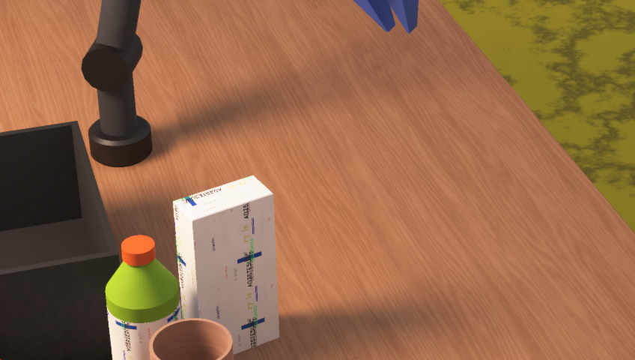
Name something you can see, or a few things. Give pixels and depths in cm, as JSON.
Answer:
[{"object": "box", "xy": [230, 260], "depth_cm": 154.2}]

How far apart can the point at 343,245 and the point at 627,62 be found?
225.5cm

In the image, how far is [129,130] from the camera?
1.892 m

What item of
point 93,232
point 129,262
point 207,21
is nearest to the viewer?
point 129,262

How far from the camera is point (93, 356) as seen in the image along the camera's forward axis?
1589mm

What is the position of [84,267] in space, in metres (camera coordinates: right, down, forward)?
(-0.216, 0.081, 1.535)

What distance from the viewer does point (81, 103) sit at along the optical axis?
202.8 centimetres

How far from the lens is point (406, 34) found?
7.099 feet

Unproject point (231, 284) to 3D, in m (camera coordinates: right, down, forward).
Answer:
(-0.081, 0.098, 1.556)

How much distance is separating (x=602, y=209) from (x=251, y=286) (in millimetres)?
444

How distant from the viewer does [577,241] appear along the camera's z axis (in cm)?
175.1

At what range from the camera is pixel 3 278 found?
1.517m

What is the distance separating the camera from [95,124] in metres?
1.914

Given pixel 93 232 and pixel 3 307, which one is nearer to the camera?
pixel 3 307

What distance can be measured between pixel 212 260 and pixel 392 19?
0.397 meters

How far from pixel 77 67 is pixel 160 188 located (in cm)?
32.0

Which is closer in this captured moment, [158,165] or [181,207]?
[181,207]

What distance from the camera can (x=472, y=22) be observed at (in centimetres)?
406.2
